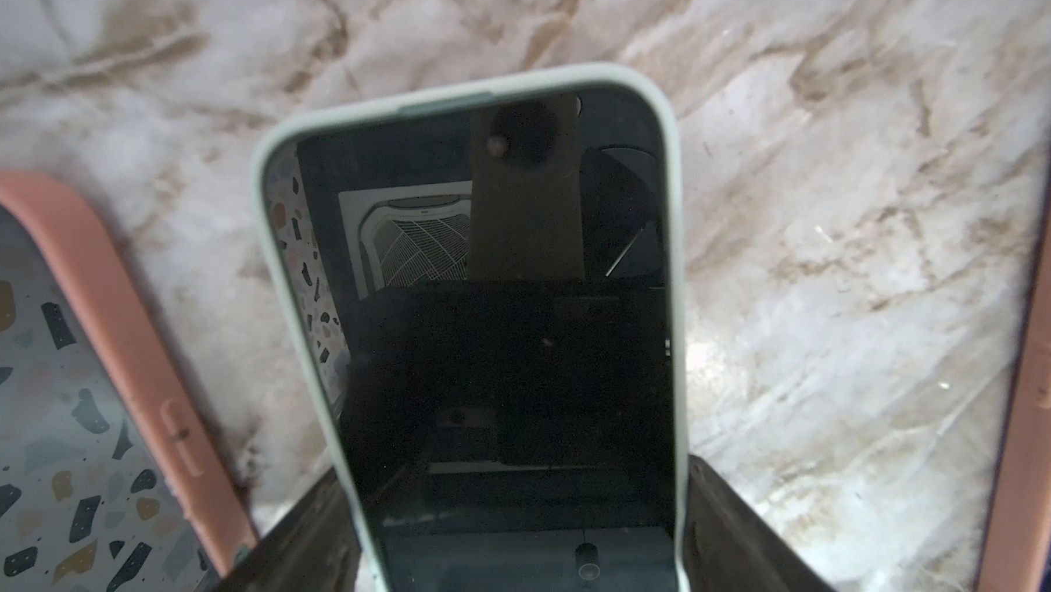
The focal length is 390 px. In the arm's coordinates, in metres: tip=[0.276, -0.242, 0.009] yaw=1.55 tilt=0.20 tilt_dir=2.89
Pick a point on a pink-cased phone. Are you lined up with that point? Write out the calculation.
Pink-cased phone: pixel (97, 477)
Going straight down, the gripper lands at: (519, 478)
Offset right in the picture ≈ -0.087 m
Offset up in the picture ≈ 0.012 m
Picture right, in the arm's axes = (cos(yaw), sin(yaw)) = (cos(1.55), sin(1.55)) = (0.021, 1.000)
Picture up, in the arm's axes = (-sin(yaw), cos(yaw)) = (-1.000, 0.021)
Move = offset right × picture right + offset up × picture up = -0.087 × (0.021, 1.000) + 0.012 × (-1.000, 0.021) = (-0.014, -0.087) m
Goal = tip + move = (0.276, -0.242) + (-0.014, -0.087) = (0.262, -0.329) m
Distance to move = √((-0.014)² + (-0.087)²) = 0.088 m
Lined up (within 0.02 m)? 0.088 ≥ 0.02, so no
